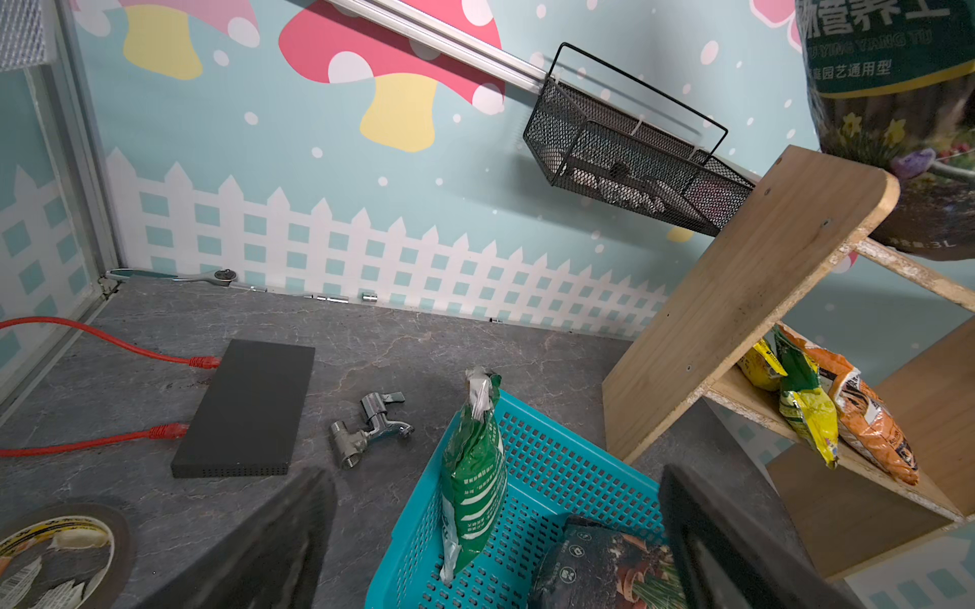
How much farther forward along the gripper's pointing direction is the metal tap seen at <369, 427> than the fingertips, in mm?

266mm more.

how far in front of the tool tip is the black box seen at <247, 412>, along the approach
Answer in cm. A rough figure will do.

23cm forward.

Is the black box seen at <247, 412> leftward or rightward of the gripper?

Left!

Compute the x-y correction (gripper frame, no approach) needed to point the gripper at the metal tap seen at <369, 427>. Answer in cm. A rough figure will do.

The gripper should go 16cm to the left and 26cm down.

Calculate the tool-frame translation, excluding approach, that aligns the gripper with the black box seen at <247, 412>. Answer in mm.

It's 276mm to the left and 197mm down.

